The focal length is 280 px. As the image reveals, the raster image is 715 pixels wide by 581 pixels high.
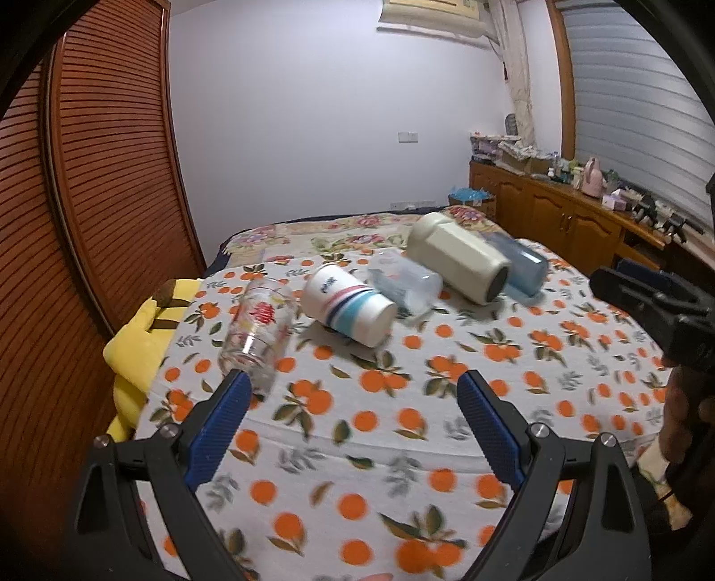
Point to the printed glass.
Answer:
(257, 333)

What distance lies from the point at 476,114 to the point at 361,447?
2.623 meters

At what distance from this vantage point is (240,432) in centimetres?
20.5

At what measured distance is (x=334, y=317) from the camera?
0.278 meters

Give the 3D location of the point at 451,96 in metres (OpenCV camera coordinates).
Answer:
(0.808, -1.693, 1.753)

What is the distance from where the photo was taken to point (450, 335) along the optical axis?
0.299 metres

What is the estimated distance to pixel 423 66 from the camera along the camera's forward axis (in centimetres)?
158.2

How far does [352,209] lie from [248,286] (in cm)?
206.2

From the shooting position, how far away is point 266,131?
173.7cm

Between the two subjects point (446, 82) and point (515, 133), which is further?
point (515, 133)

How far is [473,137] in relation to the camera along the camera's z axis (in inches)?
75.78

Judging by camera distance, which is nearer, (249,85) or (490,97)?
(249,85)

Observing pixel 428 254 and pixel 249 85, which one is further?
pixel 249 85

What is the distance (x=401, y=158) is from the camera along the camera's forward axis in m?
2.036

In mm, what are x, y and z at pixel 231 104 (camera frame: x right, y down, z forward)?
(-938, -1461, 1548)

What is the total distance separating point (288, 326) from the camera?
287 mm

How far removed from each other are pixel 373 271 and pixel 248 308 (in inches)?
6.35

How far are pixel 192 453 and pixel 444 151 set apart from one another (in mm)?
2501
